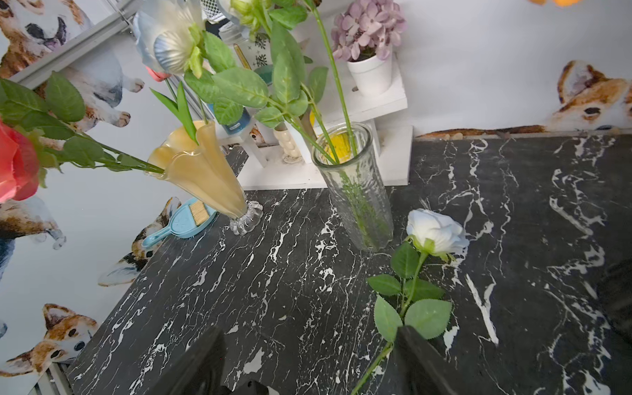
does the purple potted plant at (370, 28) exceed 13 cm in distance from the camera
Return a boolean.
True
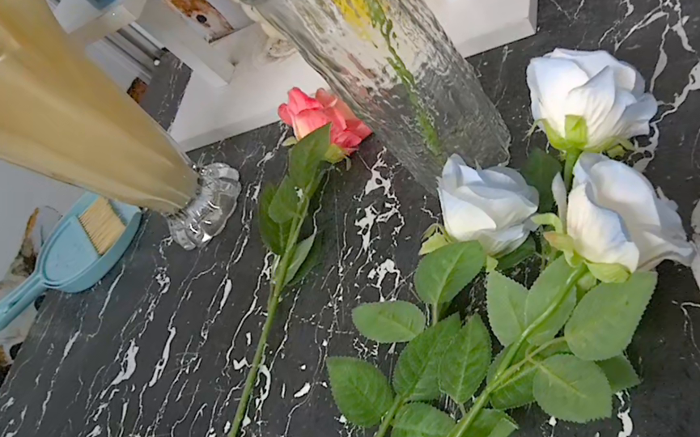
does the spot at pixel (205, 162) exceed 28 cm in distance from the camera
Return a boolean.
True
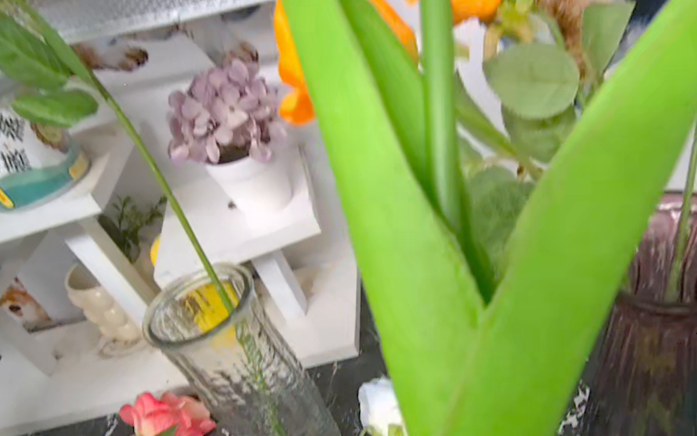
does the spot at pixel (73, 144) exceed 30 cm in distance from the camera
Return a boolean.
True
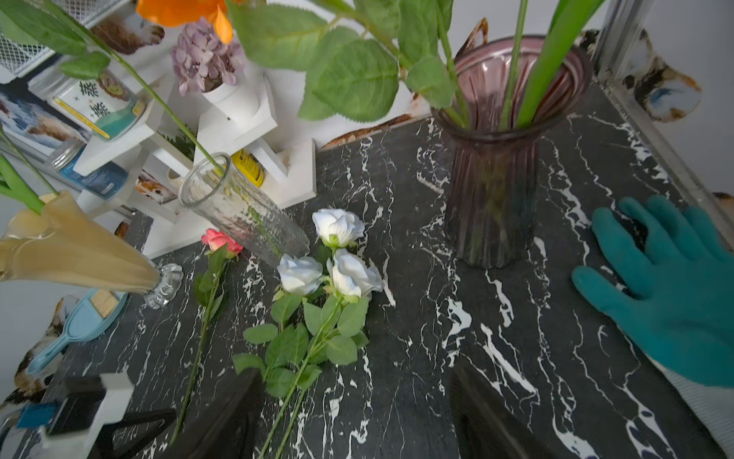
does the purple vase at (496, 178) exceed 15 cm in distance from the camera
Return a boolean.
True
